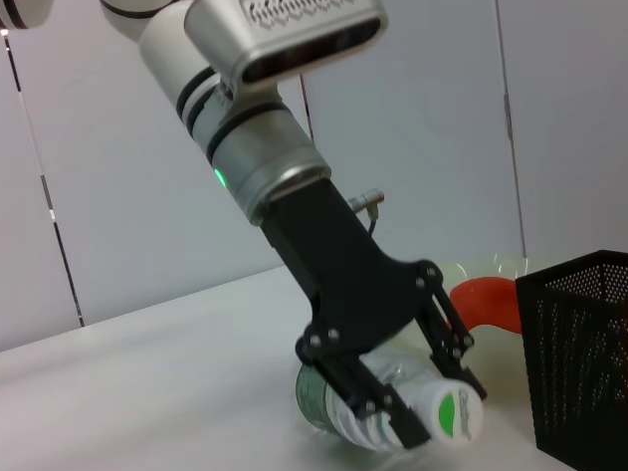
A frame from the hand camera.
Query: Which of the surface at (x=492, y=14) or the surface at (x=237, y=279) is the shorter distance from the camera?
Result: the surface at (x=492, y=14)
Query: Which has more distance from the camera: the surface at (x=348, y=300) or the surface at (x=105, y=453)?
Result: the surface at (x=105, y=453)
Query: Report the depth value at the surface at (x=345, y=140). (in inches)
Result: 35.7 inches
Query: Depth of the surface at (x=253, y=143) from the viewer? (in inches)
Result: 12.6 inches
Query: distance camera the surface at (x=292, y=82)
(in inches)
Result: 37.9 inches
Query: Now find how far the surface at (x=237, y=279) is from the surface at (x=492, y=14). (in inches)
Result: 21.2 inches
